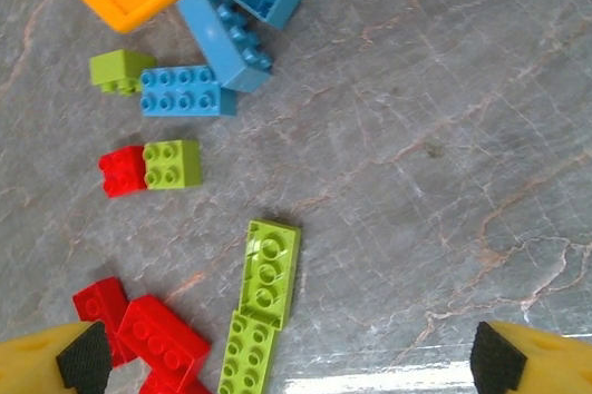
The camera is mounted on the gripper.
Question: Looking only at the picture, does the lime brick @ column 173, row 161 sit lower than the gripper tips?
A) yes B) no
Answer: B)

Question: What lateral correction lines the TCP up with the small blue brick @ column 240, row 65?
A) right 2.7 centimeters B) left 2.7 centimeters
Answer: B)

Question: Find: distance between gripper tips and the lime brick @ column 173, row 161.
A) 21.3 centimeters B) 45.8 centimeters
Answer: A)

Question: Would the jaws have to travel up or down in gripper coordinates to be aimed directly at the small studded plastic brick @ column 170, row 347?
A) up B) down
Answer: B)

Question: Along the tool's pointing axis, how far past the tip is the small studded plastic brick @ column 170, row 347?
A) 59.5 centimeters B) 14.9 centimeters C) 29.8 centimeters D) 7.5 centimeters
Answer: B)

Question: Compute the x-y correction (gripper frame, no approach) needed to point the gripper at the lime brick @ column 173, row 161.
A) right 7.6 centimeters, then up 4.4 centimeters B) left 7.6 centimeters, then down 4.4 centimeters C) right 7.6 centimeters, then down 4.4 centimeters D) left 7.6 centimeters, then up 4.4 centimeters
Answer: B)

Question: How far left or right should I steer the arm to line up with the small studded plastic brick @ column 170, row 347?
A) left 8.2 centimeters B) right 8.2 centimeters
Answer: A)

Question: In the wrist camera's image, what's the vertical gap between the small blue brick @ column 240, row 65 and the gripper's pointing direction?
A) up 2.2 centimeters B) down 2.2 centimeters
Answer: A)

